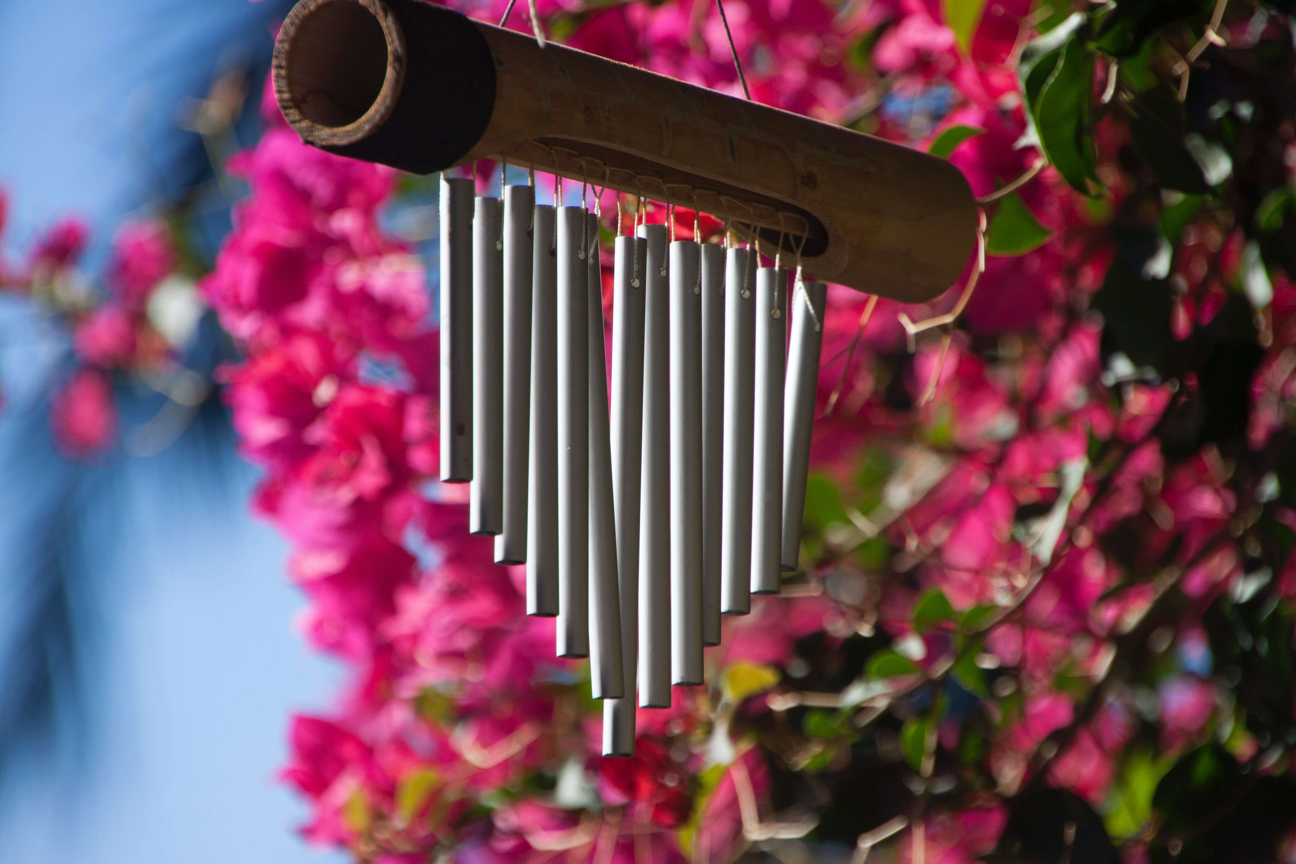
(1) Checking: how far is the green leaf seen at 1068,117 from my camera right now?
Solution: 0.802 meters
